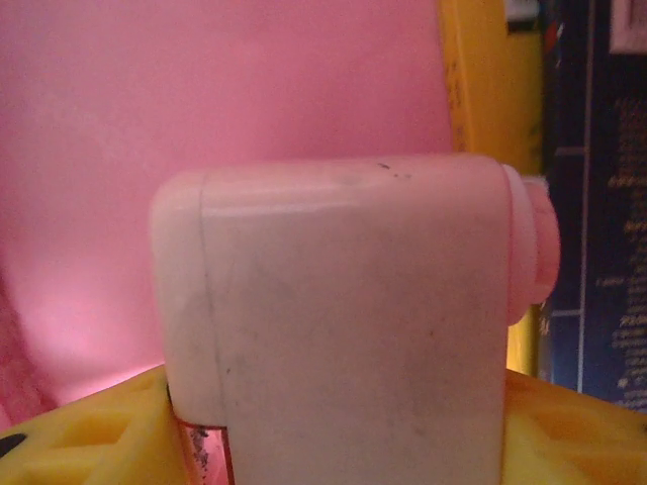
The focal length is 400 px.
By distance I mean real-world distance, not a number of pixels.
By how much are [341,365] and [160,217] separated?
0.131 feet

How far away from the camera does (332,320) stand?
2.64 inches

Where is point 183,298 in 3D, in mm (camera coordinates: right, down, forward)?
(-25, 10, 68)

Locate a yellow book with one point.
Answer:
(486, 91)

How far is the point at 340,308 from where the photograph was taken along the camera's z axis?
0.218 feet

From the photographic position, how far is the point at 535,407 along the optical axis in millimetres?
69

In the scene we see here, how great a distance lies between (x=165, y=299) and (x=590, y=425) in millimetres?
77

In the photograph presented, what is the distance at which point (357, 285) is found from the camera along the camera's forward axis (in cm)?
6.6

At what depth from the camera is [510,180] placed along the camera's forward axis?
6.6cm

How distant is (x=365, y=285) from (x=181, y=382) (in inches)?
1.48

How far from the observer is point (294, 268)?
0.216ft

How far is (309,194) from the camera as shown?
0.210 feet

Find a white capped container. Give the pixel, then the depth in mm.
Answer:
(343, 302), 66 mm

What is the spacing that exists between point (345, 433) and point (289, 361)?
0.68 inches

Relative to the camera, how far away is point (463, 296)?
0.065 metres

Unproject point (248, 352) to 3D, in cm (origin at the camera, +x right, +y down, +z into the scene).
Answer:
(-1.4, 1.9, 6.9)
